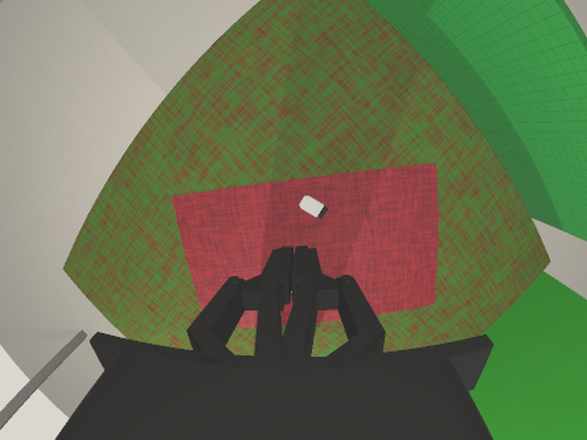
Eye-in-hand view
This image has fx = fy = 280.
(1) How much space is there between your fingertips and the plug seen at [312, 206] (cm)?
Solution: roughly 29.3 centimeters
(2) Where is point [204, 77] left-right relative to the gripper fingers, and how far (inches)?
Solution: 6.5 inches to the left
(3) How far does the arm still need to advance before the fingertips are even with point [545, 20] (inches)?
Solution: roughly 4.8 inches
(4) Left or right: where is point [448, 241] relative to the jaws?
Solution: right
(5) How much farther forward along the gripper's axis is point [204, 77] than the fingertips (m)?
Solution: roughly 0.304 meters
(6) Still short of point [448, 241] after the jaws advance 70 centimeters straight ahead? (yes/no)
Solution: no
